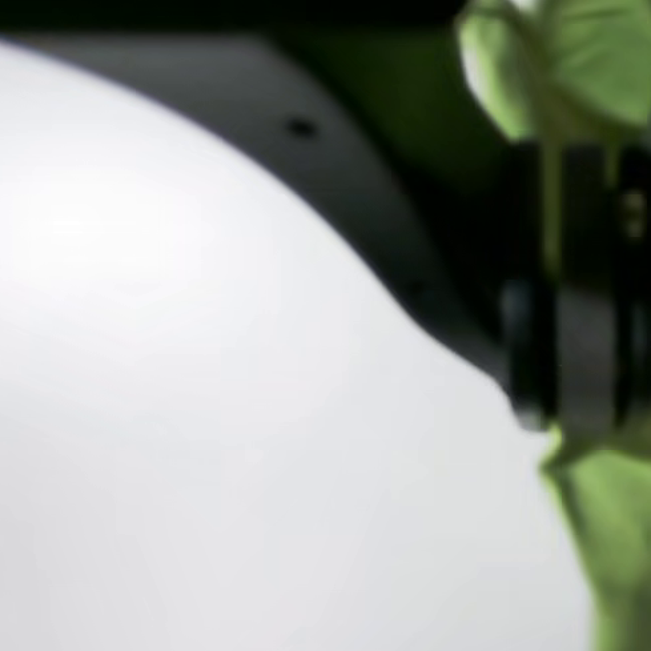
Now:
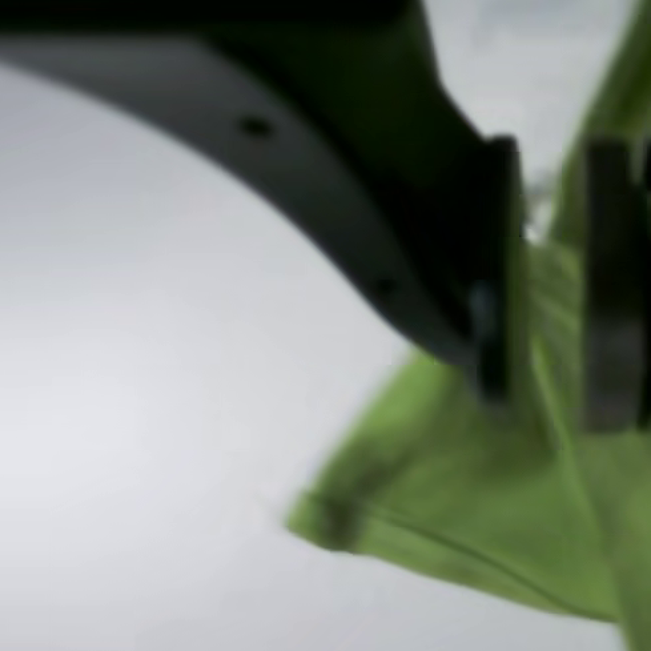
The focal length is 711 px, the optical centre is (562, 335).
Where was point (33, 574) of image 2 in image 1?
[153, 198]
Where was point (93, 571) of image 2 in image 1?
[196, 199]
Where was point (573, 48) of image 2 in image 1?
out of view
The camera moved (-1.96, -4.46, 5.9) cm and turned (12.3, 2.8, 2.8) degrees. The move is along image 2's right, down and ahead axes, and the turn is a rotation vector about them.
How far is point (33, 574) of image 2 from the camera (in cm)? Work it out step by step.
Match in image 1: (153, 198)
Lens distortion: too large to triangulate
Depth by eye ≈ 17.4 cm
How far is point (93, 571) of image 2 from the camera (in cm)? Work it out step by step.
Match in image 1: (196, 199)
Lens distortion: too large to triangulate
Depth by eye ≈ 17.5 cm
